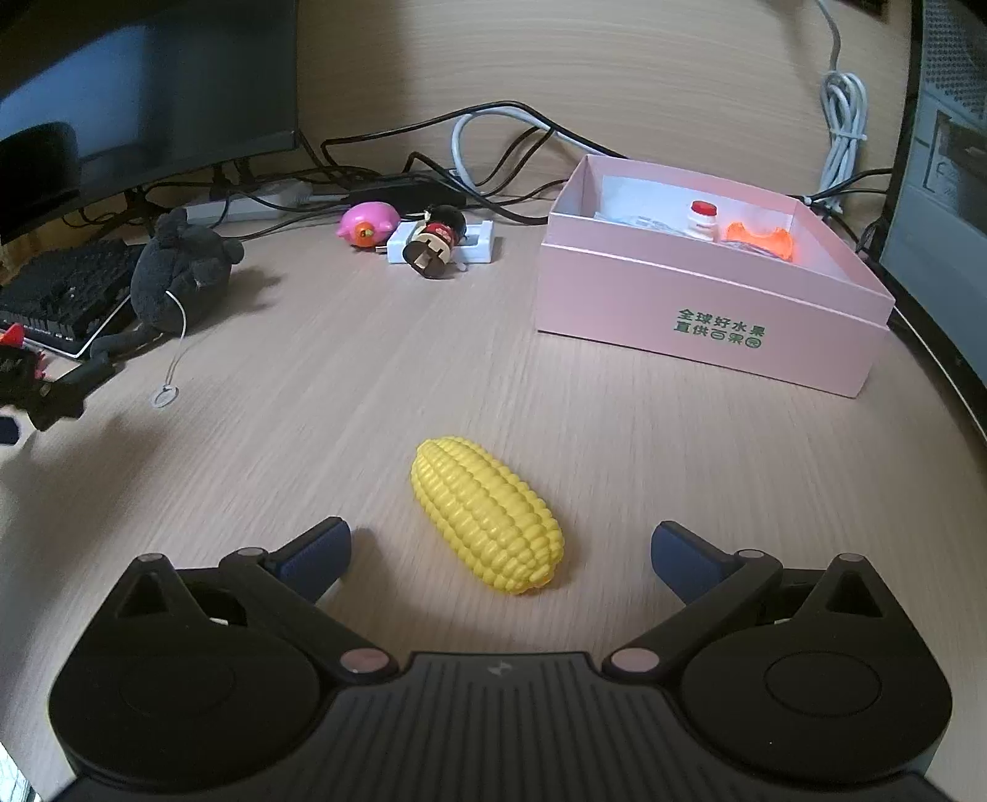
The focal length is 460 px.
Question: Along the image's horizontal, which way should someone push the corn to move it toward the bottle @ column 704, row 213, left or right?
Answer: Right.

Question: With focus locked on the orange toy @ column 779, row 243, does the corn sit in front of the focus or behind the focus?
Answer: In front of the focus.

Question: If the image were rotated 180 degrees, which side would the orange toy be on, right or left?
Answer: Left.

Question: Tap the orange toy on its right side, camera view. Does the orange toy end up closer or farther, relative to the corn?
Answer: Closer.

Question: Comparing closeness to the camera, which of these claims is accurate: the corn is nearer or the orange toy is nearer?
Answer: The corn is nearer.

